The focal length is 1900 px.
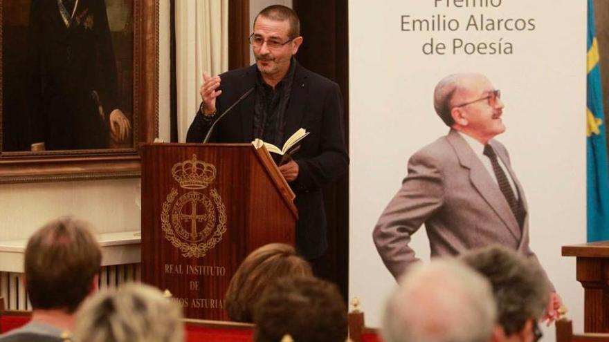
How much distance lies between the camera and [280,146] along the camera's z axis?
8.99m

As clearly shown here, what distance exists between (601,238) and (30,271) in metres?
6.78

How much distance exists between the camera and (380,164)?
31.2 feet

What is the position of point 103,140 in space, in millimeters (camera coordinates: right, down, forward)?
(-1131, -171, 10691)

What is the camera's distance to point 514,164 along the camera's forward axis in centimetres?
923

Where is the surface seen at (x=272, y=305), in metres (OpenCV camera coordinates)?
(-0.06, 0.25, 3.61)

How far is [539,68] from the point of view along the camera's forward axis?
919 cm

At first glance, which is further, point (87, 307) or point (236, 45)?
point (236, 45)

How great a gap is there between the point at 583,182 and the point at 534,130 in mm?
345

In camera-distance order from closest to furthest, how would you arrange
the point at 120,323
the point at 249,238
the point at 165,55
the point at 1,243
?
the point at 120,323 → the point at 249,238 → the point at 1,243 → the point at 165,55

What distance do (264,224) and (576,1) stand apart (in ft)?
6.67

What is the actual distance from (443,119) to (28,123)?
2197mm

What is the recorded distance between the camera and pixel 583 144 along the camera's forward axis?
919cm

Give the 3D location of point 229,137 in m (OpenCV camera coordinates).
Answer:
(-0.36, -0.16, 9.04)

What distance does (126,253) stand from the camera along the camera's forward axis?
1019cm

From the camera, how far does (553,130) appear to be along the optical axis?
921 centimetres

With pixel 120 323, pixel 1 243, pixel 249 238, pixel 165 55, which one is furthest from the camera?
pixel 165 55

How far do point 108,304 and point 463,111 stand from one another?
629 cm

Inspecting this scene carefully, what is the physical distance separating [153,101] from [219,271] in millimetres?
3036

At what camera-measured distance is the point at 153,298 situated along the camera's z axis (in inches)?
124

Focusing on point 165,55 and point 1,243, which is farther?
point 165,55

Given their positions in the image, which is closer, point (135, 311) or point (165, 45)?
point (135, 311)

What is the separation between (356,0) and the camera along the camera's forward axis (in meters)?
9.44
